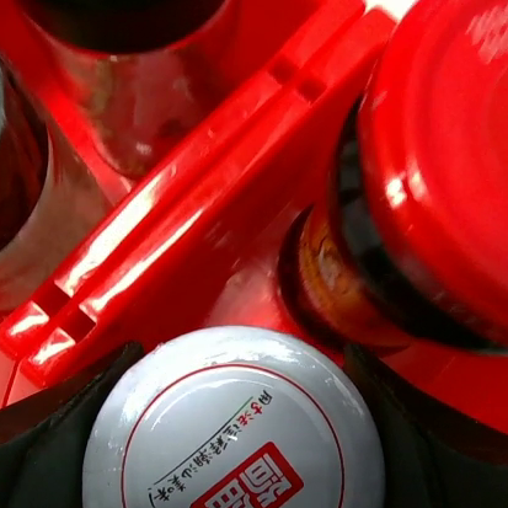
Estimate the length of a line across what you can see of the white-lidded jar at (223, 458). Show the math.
Real size ≈ 5.8 cm
Opposite edges: (85, 458), (381, 458)
Size in pixels = 381 - 85 = 296 px
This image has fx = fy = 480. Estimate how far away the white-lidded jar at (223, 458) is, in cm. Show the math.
Depth = focal length · real size / size in pixels = 480 · 5.8 / 296 = 9.4 cm
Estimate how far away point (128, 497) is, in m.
0.090
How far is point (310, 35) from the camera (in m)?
0.135
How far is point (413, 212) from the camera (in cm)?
7.1
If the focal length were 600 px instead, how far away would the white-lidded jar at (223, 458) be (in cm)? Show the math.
Depth = focal length · real size / size in pixels = 600 · 5.8 / 296 = 11.8 cm
